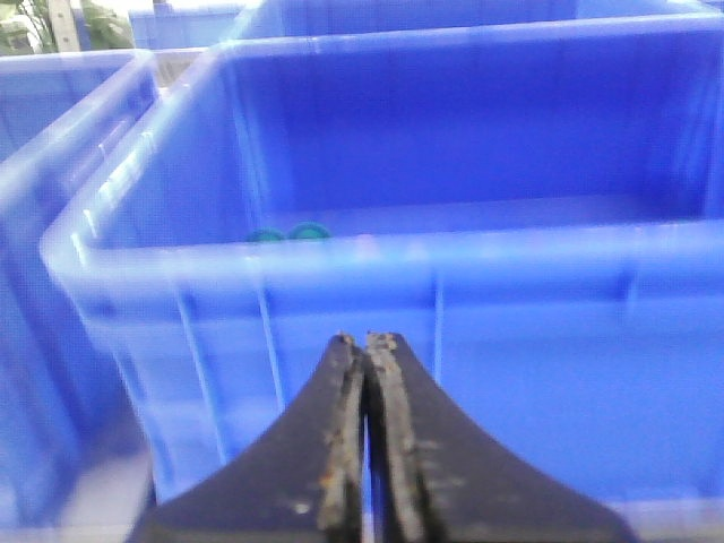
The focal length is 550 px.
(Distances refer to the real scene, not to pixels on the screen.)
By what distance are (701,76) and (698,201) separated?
4.22 inches

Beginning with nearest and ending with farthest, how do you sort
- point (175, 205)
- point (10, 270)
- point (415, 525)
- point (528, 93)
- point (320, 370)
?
point (415, 525) < point (320, 370) < point (10, 270) < point (175, 205) < point (528, 93)

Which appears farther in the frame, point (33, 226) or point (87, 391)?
point (87, 391)

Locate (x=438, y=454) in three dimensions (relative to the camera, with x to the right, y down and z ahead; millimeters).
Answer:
(9, 25, 67)

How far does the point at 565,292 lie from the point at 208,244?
0.242 metres

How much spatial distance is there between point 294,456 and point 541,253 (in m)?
0.138

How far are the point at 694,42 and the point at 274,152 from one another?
1.174 feet

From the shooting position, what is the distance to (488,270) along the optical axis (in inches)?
7.56

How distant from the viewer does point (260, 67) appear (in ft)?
1.492

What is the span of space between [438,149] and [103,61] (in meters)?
0.289

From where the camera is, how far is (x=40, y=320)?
0.935 feet

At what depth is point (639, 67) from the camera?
0.463 meters

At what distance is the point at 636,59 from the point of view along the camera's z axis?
46.0 centimetres

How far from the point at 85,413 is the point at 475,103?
370 millimetres

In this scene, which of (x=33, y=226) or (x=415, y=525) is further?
(x=33, y=226)

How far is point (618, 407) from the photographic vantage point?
238mm

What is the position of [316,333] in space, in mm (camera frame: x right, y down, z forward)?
(-17, 32, 207)

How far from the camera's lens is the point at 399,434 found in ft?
0.244

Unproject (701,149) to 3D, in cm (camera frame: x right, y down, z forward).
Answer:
(29.4, -8.4, 48.5)

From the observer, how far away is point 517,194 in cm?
52.3

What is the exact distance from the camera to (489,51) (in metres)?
0.454

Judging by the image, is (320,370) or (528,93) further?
(528,93)

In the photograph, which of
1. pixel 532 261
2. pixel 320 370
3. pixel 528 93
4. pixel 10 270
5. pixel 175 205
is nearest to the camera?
pixel 320 370
